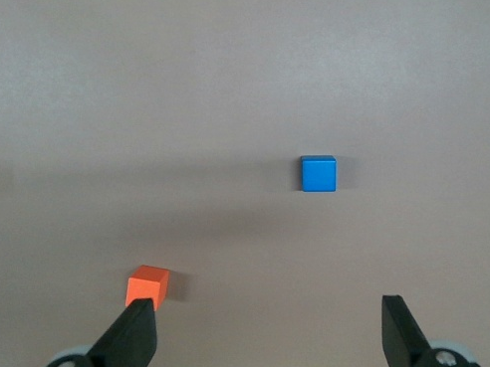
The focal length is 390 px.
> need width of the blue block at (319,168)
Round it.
about 5 cm
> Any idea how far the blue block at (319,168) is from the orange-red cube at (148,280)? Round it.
about 32 cm
